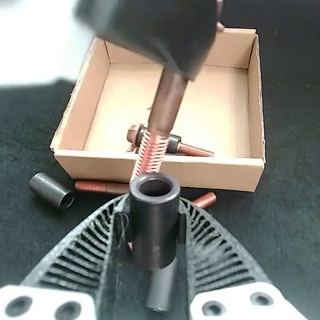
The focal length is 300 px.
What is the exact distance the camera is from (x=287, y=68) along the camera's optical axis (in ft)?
1.06

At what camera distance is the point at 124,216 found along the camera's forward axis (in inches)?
4.66

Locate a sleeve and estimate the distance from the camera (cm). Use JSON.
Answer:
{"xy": [154, 230], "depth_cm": 11.6}

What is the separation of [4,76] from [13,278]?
0.23 m

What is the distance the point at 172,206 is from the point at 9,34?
15.00 inches

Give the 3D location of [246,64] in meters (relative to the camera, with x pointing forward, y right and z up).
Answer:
(0.319, 0.091, 0.100)

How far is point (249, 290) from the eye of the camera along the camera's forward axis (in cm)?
7.9

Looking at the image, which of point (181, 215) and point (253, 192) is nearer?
point (181, 215)

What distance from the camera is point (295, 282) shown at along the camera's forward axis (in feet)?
0.68

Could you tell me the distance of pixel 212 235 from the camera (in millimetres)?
103

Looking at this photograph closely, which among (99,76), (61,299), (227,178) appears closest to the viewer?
(61,299)

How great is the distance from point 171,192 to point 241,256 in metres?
0.04

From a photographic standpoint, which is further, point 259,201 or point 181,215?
point 259,201

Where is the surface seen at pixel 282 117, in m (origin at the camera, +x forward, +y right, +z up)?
(0.287, 0.116, 0.041)

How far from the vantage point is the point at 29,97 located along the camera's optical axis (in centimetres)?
32.2

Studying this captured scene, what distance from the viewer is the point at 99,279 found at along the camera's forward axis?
0.285ft

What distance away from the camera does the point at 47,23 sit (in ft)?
1.29

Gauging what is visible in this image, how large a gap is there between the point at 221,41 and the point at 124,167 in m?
0.18
